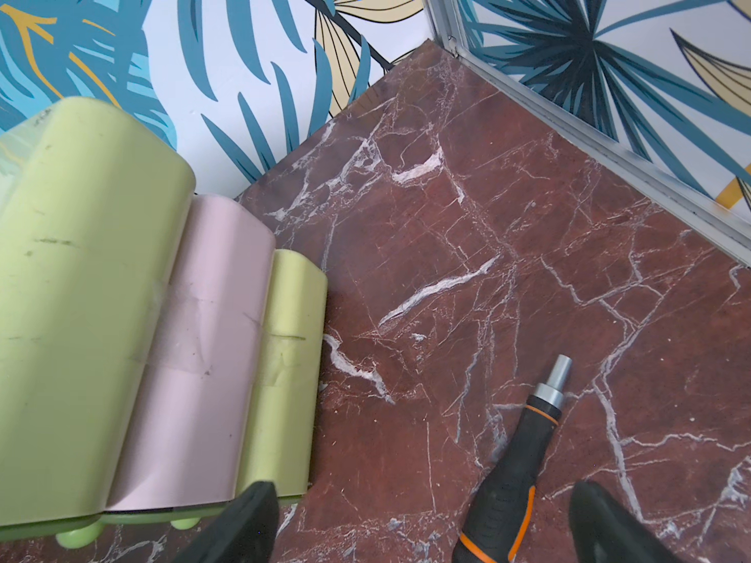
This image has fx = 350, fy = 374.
The gripper-frame move from the fingertips to the screwdriver @ x=499, y=514 is 47 mm right, 117 mm down and 74 mm forward.
